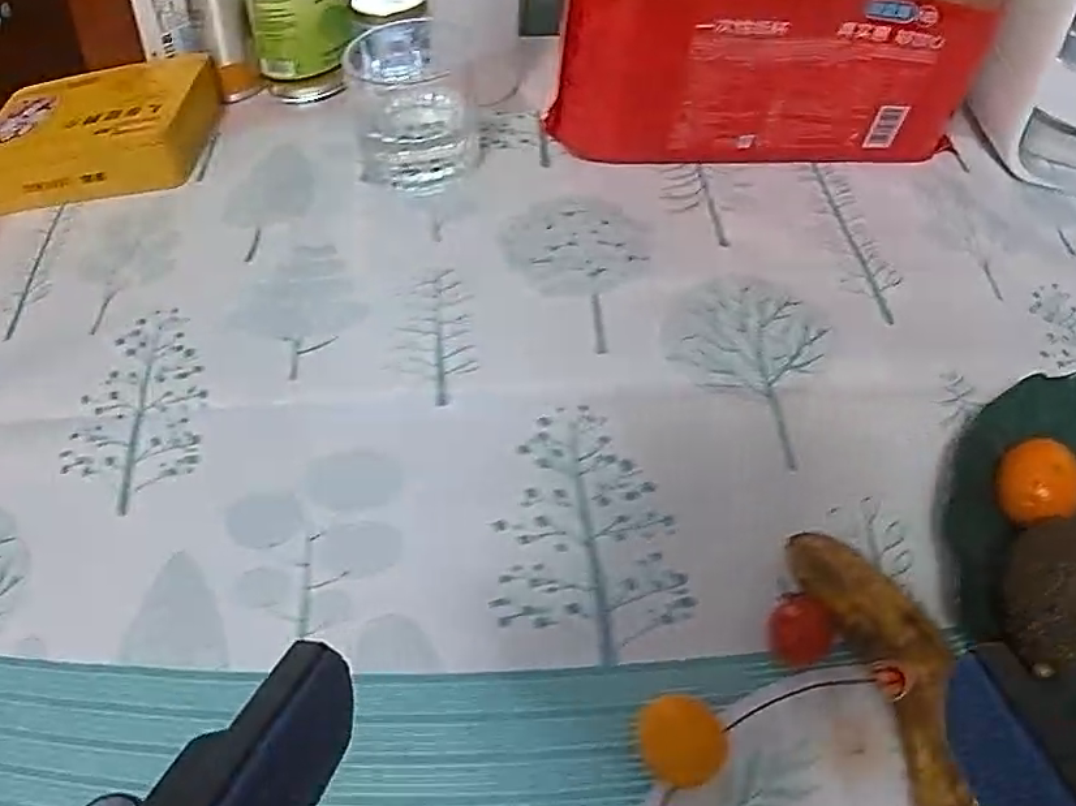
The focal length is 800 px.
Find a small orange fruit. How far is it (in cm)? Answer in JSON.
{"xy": [684, 740], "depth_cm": 27.7}
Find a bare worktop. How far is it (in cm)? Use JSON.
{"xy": [410, 401], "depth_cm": 37.7}
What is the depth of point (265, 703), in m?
0.092
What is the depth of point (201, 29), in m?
0.458
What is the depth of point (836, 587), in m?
0.319
